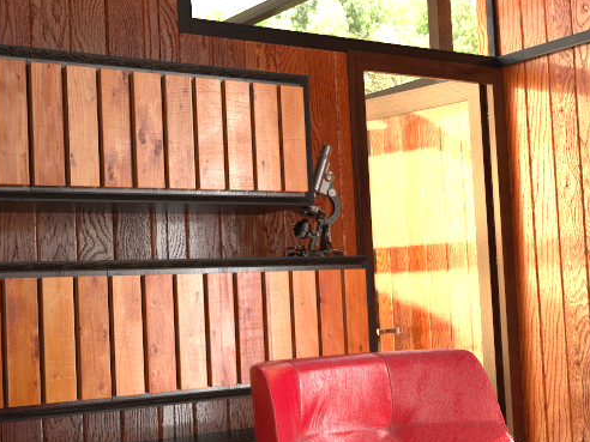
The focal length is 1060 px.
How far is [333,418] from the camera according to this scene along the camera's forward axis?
2190 mm

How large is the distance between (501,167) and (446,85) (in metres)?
0.42

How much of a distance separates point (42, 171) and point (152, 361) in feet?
1.86

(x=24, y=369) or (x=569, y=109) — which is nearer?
(x=24, y=369)

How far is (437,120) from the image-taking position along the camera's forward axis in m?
4.24

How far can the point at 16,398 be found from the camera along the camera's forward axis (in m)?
2.56

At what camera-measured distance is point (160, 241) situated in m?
3.18

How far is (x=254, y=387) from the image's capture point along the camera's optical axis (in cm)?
199

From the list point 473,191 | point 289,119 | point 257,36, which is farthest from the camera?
point 473,191

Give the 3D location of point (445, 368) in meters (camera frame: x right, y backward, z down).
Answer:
(0.32, -2.26, 0.31)

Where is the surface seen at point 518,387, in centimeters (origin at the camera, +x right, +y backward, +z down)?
(84, -397, 62)

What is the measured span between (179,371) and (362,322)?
0.63 meters

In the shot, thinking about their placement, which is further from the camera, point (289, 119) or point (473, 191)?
point (473, 191)

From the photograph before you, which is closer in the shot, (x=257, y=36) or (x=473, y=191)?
(x=257, y=36)

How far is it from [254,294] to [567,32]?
5.35 feet

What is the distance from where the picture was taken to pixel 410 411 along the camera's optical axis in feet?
7.39

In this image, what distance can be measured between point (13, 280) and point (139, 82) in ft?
2.07

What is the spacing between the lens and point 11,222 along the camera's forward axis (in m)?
2.92

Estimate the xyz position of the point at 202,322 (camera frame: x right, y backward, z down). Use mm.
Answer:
(-251, -2872, 276)

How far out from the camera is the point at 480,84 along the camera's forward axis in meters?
4.10

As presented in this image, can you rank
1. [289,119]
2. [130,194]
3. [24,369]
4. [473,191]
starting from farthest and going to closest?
[473,191] → [289,119] → [130,194] → [24,369]

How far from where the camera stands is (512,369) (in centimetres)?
396

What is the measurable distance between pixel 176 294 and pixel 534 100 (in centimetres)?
175
